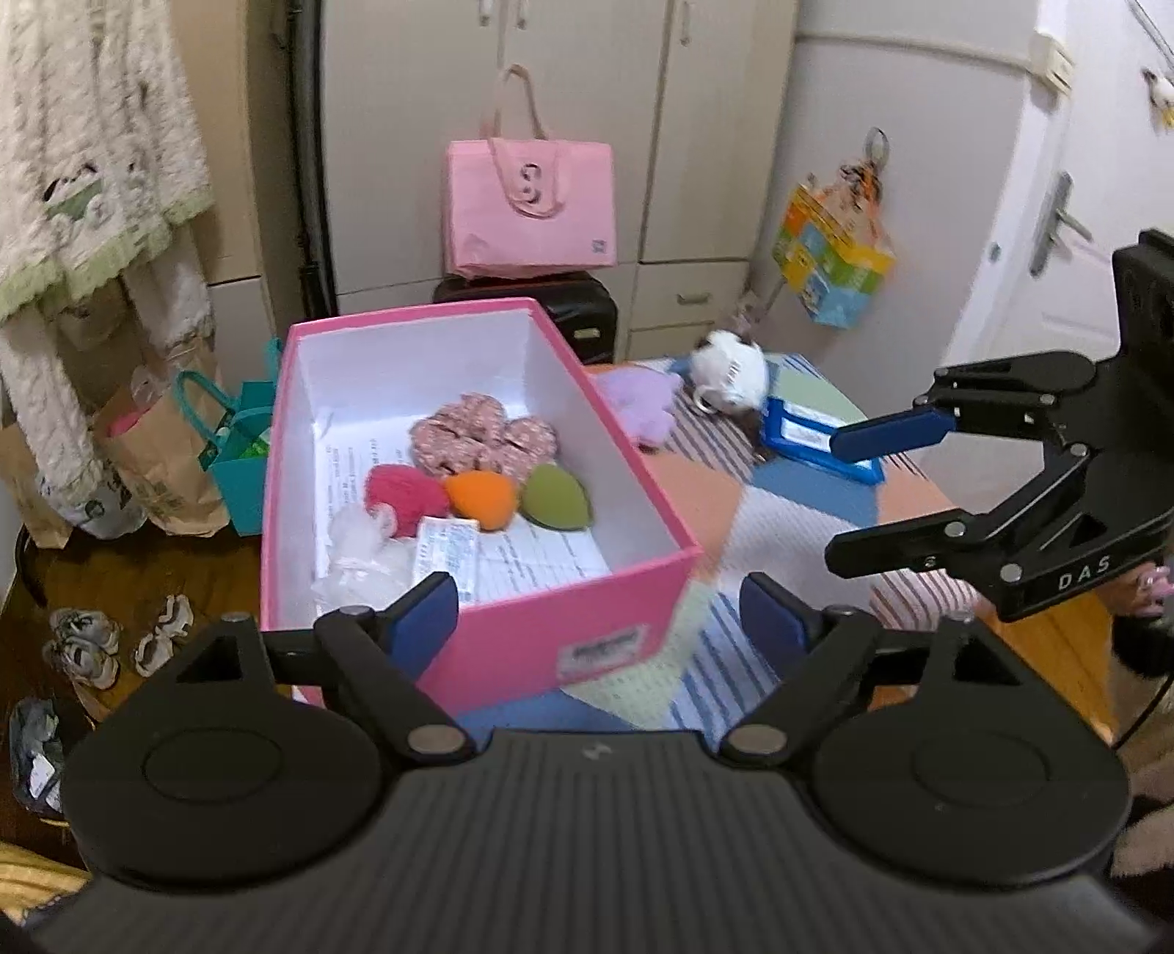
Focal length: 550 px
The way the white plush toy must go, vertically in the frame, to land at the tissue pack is down.
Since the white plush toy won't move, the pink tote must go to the right in the image to meet it.
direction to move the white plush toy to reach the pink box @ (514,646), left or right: left
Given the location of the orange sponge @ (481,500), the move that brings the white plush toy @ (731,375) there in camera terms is 20.6 cm left, 10.5 cm down and 12.3 cm back.
